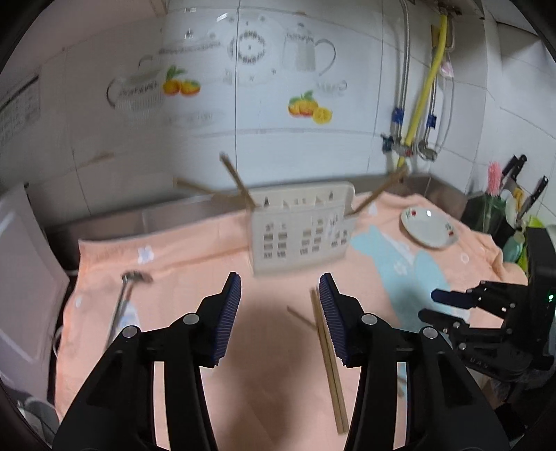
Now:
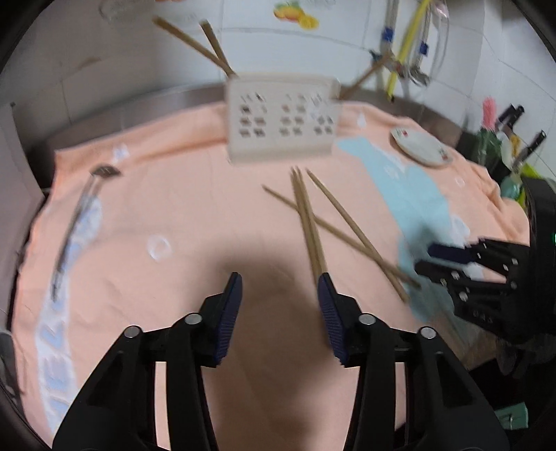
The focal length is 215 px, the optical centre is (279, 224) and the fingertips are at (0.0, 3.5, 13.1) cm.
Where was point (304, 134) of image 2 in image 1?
[321, 250]
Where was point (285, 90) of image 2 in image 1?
[305, 218]
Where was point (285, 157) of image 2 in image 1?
[304, 269]
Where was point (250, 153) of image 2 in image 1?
[273, 270]
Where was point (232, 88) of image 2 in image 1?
[255, 218]
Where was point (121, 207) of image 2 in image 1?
[157, 316]
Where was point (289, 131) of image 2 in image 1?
[309, 250]
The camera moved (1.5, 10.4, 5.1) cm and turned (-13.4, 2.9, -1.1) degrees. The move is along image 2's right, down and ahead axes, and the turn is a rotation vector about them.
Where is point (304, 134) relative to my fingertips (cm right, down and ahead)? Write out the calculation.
Same point in image 1: (321, 250)
Lens distortion: too large to triangulate
Estimated depth ≈ 32.6 cm
Right of the camera ≈ 4.0 cm
Down from the camera ≈ -14.6 cm
From the fingertips = (right, down, depth) - fingertips = (4.0, -14.6, 32.6) - (0.0, 3.5, 13.1) = (4.0, -18.1, 19.5) cm
Between the fingers? no
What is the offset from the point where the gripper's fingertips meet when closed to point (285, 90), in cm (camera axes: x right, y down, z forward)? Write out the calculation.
Same point in image 1: (305, 218)
Lens distortion: too large to triangulate
Estimated depth ≈ 25.8 cm
Right of the camera ≈ 0.8 cm
Down from the camera ≈ -18.8 cm
From the fingertips = (right, down, depth) - fingertips = (0.8, -18.8, 25.8) - (0.0, 3.5, 13.1) = (0.8, -22.3, 12.7) cm
Between the fingers? no
